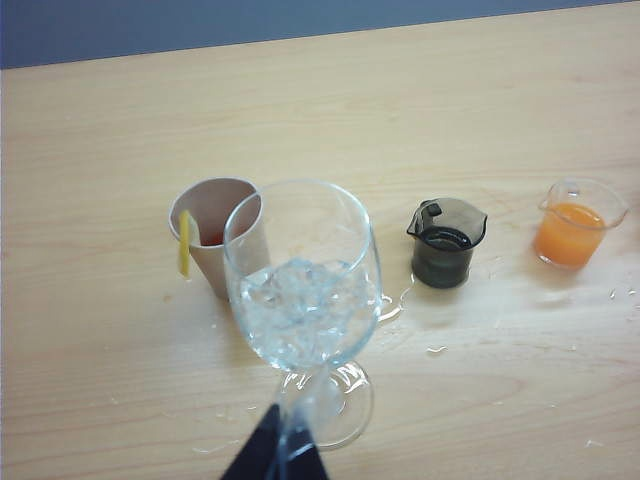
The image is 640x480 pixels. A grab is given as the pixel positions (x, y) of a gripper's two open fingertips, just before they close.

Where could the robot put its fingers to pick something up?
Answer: [[398, 235], [491, 254]]

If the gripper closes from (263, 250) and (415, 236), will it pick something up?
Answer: No

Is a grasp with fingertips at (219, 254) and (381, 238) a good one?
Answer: Yes

